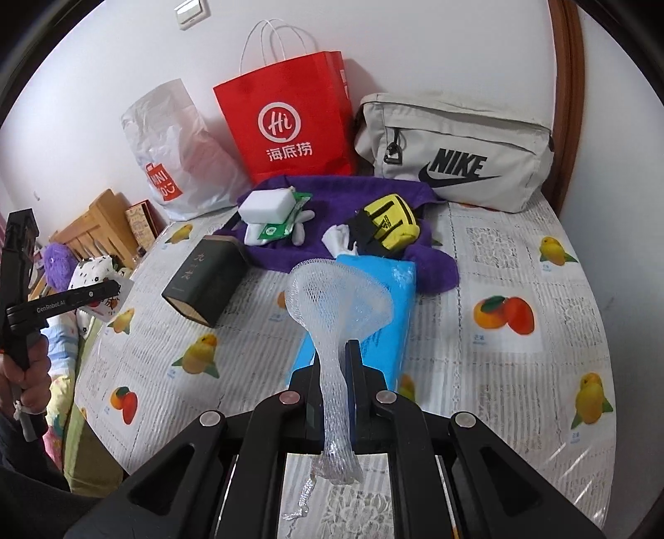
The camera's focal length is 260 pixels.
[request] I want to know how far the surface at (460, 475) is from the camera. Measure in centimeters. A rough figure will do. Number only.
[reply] 5
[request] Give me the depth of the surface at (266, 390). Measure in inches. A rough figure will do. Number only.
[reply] 10
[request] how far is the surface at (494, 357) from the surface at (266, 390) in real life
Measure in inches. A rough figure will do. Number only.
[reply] 10
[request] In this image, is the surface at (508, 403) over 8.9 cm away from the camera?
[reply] Yes
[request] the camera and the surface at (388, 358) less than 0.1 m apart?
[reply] No
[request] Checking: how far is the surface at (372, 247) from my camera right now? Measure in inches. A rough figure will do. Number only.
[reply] 13
